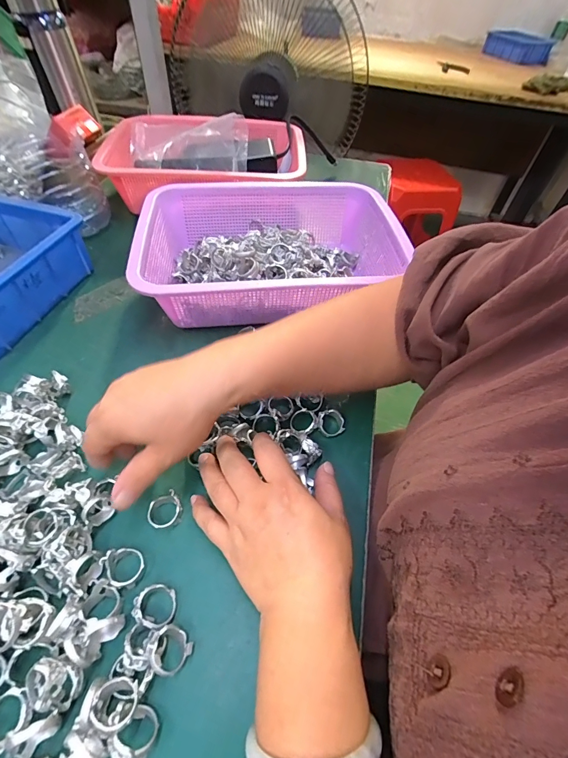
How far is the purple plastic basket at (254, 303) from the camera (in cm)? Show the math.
Edge pixels: (127, 260), (412, 251)
True size: about 35.7 cm
Size in the image = sqrt((412 - 127)^2 + (260 - 251)^2) = 285 px
Focal length: about 350 px
Distance = focal length * true size / size in the image = 350 * 35.7 / 285 = 43.8 cm
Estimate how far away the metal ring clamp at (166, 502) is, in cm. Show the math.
Edge pixels: (147, 522), (180, 501)
True size: about 3.1 cm
Size in the image = sqrt((180 - 147)^2 + (522 - 501)^2) = 39 px
Distance = focal length * true size / size in the image = 350 * 3.1 / 39 = 27.8 cm
